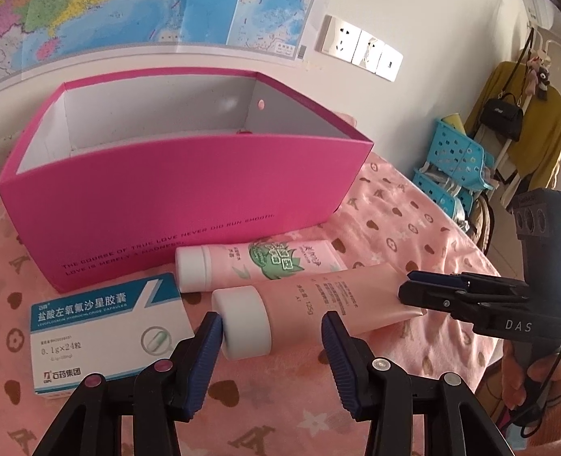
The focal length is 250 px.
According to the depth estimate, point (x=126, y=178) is 116 millimeters from the camera.
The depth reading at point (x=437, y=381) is 64 millimeters.
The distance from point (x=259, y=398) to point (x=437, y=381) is 108 millimeters.
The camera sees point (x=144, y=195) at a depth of 131 millimeters.
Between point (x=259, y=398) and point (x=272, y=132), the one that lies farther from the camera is point (x=272, y=132).
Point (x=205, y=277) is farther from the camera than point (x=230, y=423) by 47 millimeters.
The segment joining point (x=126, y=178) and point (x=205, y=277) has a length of 82 millimeters.
